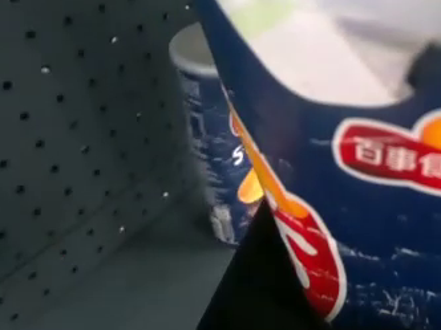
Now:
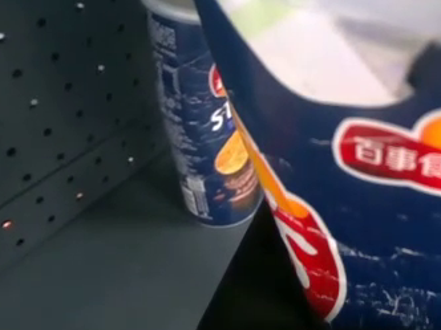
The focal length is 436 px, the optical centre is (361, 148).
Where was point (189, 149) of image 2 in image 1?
[215, 182]
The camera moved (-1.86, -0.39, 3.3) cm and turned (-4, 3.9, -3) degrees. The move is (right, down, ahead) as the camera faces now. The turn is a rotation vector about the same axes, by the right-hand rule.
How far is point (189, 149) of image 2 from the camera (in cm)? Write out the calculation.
Match in image 1: (215, 182)
Lens distortion: small
Without the rotation = (215, 182) rotated by (4, -3.9, 3) degrees = (181, 143)
Disparity in x = 181 - 189 = -8 px, too small to triangulate
Depth by eye ≈ 28.1 cm
